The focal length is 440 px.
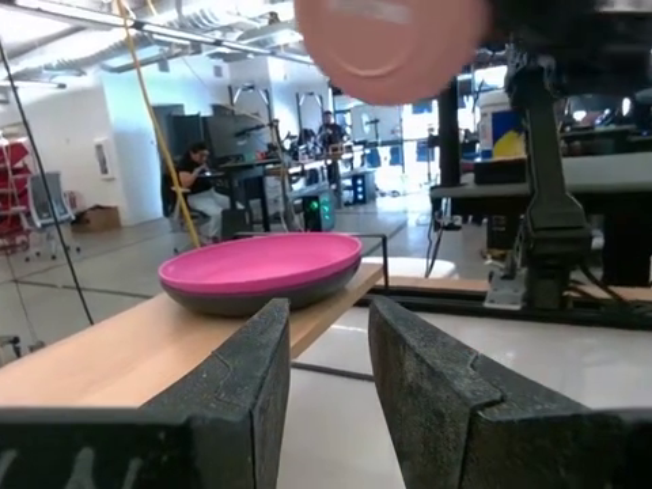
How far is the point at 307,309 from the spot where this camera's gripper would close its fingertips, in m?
0.282

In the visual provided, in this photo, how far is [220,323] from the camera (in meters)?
0.372

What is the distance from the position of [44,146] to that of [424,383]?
20.623 feet

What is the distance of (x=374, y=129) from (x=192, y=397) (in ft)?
16.952

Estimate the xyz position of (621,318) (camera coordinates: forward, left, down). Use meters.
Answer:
(0.620, -0.397, 0.100)

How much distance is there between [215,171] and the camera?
4083mm

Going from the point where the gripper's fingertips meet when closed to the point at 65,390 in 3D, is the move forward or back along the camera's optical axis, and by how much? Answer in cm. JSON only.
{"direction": "forward", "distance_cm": 17.5}

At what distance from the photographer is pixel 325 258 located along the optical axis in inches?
18.45

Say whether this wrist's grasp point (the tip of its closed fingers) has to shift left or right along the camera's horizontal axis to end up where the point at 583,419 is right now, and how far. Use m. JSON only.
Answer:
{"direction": "right", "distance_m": 0.021}

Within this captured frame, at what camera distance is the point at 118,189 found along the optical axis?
5.328 metres

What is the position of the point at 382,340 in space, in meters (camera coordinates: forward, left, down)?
(0.094, -0.012, 0.020)

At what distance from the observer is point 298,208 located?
486.0 cm

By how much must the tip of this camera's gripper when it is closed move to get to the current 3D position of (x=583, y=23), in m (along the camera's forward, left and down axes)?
(0.230, -0.188, -0.183)

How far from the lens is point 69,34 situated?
15.416 ft

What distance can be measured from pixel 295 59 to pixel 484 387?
5.500 meters

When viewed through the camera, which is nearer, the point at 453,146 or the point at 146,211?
the point at 453,146

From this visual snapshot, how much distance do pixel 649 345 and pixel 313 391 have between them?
1.375 ft

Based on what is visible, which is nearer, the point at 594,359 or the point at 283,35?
the point at 594,359

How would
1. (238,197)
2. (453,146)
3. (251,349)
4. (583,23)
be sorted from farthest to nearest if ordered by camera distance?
(238,197) → (453,146) → (583,23) → (251,349)

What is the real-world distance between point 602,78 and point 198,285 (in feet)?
1.357

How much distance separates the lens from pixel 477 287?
78.4 cm

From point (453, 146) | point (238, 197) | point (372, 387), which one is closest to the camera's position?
point (372, 387)

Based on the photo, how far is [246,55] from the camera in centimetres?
506.8

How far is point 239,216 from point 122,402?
12.924ft

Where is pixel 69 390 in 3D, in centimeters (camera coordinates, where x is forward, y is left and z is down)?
(28.5, 17.5, 10.0)

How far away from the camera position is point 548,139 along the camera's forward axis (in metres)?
0.655

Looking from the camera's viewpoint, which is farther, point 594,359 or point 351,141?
point 351,141
